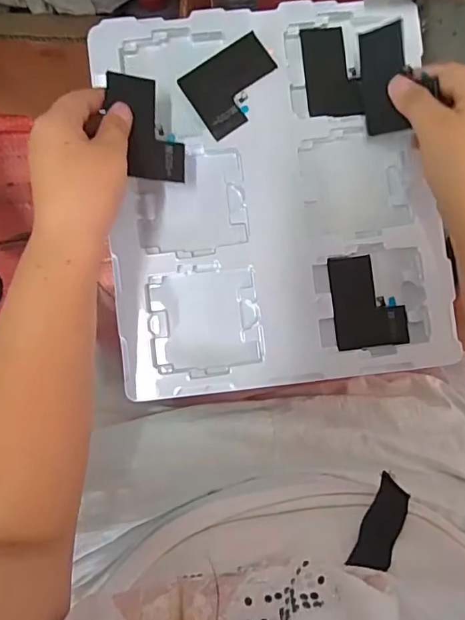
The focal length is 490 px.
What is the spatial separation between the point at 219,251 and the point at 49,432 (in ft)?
0.677

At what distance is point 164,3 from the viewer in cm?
70.6

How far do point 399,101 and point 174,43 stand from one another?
0.198m

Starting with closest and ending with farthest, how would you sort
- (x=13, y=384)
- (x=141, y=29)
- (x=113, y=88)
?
(x=13, y=384)
(x=113, y=88)
(x=141, y=29)

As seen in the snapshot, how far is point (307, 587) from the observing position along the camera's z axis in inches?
8.24

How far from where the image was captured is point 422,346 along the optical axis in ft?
1.340

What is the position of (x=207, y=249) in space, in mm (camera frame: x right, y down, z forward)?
(-21, -51, 411)

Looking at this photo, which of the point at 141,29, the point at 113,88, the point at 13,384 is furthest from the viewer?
the point at 141,29

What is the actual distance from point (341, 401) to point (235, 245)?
20.8 centimetres

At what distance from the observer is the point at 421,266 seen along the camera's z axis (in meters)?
0.412

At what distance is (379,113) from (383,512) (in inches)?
11.67

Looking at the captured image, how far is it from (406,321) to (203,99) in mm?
252

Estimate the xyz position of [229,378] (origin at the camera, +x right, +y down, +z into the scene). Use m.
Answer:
(-0.003, 0.057, 0.406)

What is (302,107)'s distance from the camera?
1.350 feet

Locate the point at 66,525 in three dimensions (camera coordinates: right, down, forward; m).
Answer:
(-0.095, 0.123, 0.281)

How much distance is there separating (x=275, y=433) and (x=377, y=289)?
0.509 feet

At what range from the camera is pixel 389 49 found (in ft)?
1.183

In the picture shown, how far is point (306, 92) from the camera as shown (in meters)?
0.416

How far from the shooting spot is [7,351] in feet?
0.889

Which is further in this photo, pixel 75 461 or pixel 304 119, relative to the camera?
pixel 304 119

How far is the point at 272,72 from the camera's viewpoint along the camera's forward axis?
1.340 ft

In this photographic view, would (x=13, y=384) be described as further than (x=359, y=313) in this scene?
No

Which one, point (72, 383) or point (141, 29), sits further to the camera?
point (141, 29)
